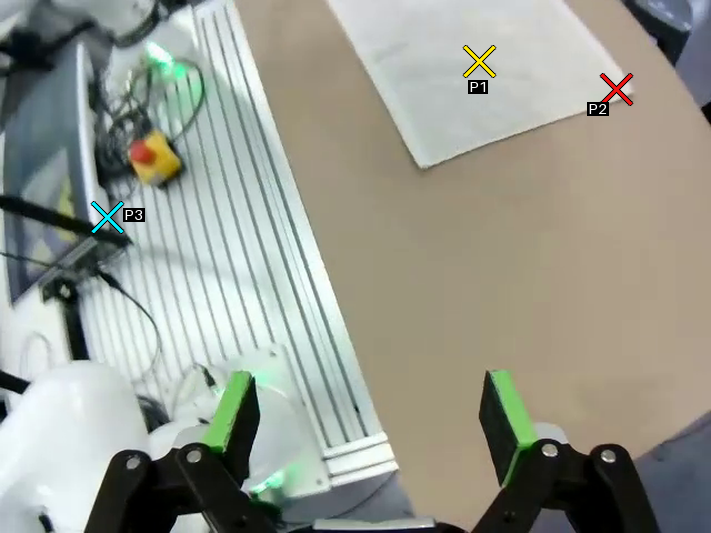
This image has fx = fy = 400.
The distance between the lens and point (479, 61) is 47 cm.
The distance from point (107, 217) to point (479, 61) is 70 cm.
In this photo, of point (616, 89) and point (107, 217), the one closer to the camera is point (616, 89).
